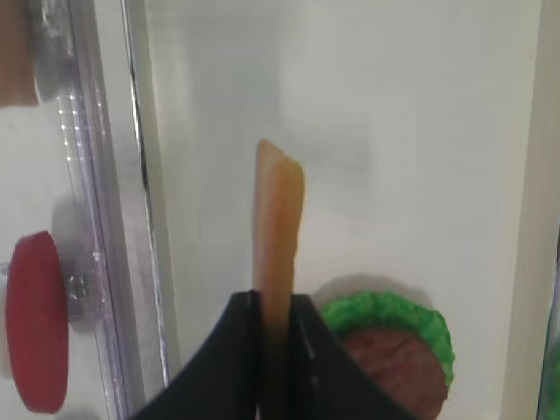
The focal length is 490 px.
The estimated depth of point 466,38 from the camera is 29.2 cm.
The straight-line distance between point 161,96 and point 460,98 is 17.6 cm.
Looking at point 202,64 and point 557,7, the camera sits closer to point 202,64.
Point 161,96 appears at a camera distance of 25.4 cm.
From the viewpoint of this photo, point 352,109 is 28.5 cm away.
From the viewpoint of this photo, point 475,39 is 29.3 cm away.
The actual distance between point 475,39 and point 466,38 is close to 0.6 cm.
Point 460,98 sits 30.0 cm from the camera.
